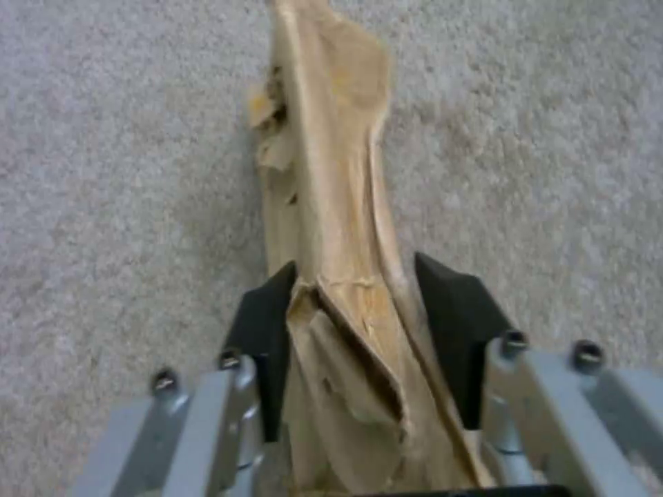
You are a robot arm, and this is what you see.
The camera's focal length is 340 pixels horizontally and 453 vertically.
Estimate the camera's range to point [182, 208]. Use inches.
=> Maybe 6.1 inches.
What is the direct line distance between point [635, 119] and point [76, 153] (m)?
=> Approximately 0.301 meters.
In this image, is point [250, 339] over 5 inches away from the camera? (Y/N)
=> N
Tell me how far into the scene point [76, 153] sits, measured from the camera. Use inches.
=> 6.2 inches.
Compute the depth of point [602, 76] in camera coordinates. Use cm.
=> I'd say 20.6 centimeters.
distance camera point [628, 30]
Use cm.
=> That's 22.0 centimeters.
